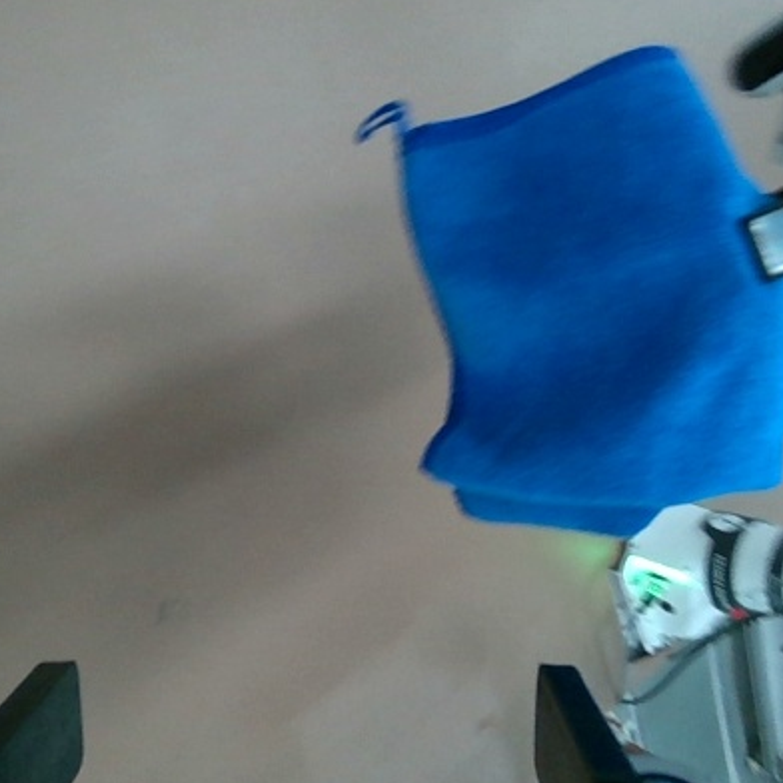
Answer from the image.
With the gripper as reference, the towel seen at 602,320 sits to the right.
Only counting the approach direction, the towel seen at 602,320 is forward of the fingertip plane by 169 millimetres.
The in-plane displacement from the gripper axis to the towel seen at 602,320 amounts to 113 millimetres to the right and 89 millimetres up.
